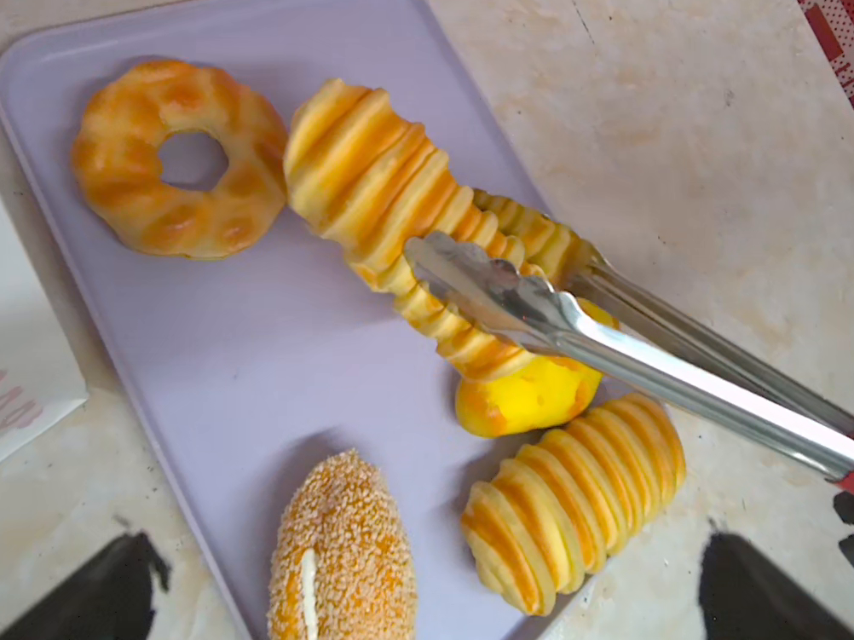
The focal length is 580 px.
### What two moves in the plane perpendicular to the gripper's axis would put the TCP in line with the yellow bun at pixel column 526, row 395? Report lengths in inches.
To center the yellow bun at pixel column 526, row 395 on the tool axis, the gripper moves 2.2 inches to the right and 4.7 inches down.

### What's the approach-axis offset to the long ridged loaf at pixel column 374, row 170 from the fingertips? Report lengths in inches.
The gripper's remaining advance to be level with the long ridged loaf at pixel column 374, row 170 is 6.3 inches.

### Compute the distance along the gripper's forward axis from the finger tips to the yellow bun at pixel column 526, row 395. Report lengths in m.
The fingertips would draw level with the yellow bun at pixel column 526, row 395 after a forward move of 0.180 metres.

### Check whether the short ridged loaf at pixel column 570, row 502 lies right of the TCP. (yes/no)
Yes.

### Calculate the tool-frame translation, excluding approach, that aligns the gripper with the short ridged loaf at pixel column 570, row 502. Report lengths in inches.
To line the gripper up with the short ridged loaf at pixel column 570, row 502 in its own frame, it should move 2.9 inches to the right and 6.0 inches down.

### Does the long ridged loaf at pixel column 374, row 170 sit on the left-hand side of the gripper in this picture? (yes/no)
Yes.

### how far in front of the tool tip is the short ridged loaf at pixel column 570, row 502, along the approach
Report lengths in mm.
The gripper's remaining advance to be level with the short ridged loaf at pixel column 570, row 502 is 142 millimetres.

